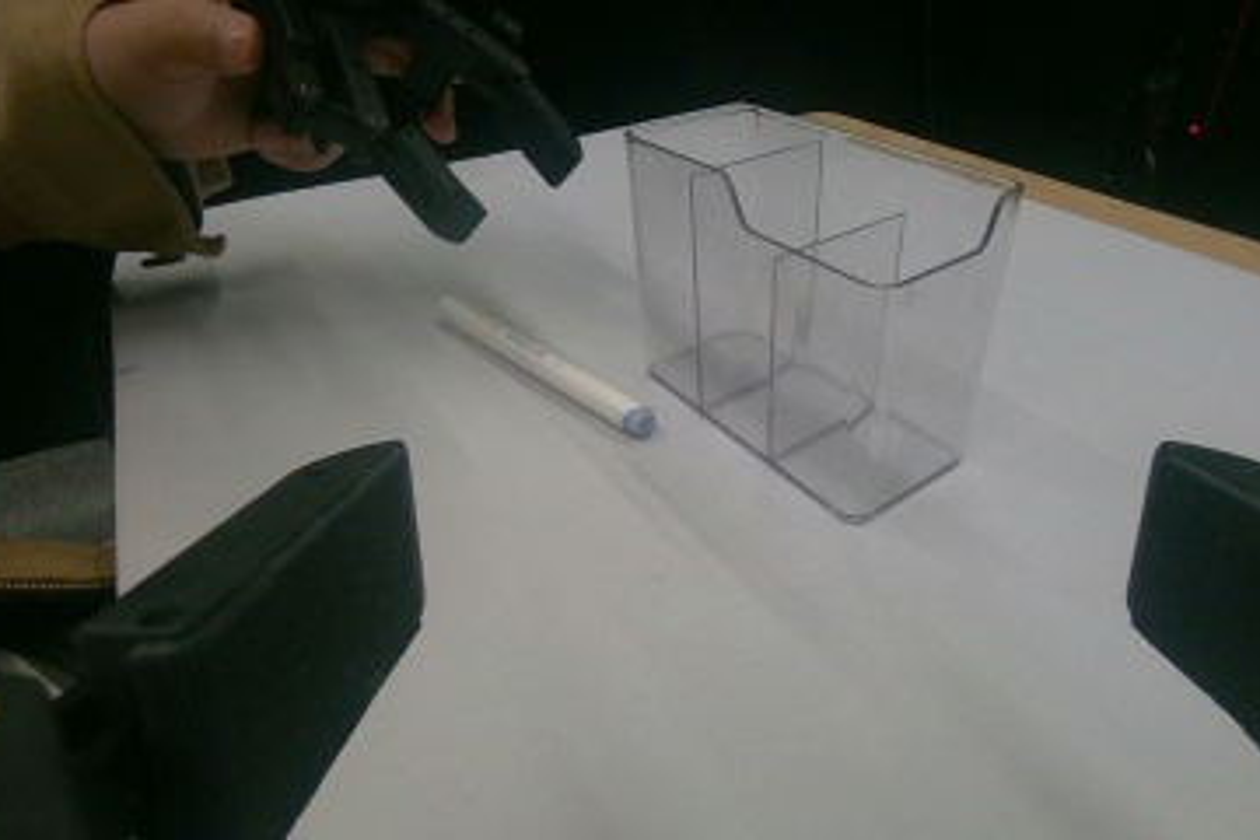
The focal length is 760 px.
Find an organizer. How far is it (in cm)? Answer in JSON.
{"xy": [799, 365], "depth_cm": 23.8}
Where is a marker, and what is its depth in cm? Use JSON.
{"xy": [586, 393], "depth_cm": 30.0}
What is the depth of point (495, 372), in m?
0.334
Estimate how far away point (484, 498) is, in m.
0.266
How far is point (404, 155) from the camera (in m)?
0.274
